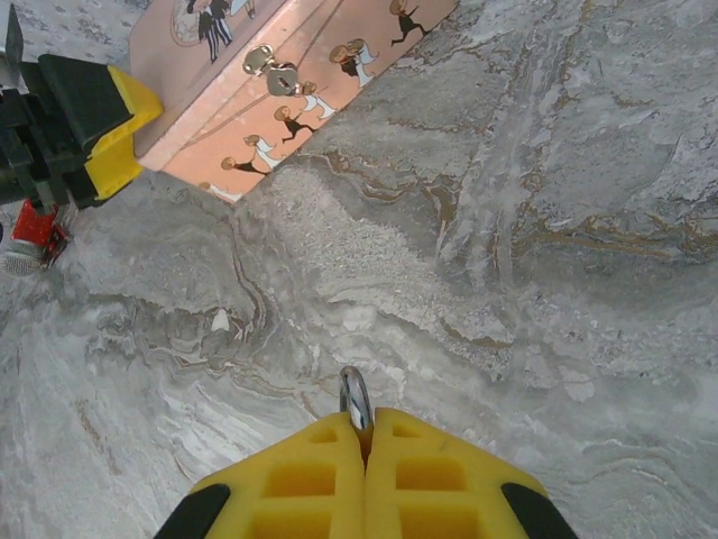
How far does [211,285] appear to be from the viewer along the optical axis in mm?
364

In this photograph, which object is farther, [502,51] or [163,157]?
[163,157]

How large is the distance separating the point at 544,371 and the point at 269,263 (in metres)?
0.21

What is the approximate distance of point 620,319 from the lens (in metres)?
0.19

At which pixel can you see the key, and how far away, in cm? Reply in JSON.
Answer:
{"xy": [355, 395], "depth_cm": 8.9}

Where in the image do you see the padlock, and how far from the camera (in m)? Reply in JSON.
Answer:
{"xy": [269, 65], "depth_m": 0.277}

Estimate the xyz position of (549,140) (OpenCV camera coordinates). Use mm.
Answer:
(98, -67, 227)

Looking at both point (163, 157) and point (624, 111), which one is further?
point (163, 157)

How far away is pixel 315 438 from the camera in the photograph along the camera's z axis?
8.0 cm

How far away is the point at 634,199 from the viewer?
0.20 m

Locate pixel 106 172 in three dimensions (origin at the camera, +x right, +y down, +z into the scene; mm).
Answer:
(-197, -76, 337)

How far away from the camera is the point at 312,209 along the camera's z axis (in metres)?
0.32

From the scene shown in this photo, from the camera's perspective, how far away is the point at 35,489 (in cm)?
44.9

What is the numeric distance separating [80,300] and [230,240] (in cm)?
26.6

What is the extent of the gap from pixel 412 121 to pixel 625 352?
18.4cm

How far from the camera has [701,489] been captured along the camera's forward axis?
158 mm

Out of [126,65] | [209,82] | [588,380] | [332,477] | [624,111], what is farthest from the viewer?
[126,65]

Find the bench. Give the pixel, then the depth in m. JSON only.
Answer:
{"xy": [505, 225], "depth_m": 0.229}

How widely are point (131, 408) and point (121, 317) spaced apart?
3.94 inches

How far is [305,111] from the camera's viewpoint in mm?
317
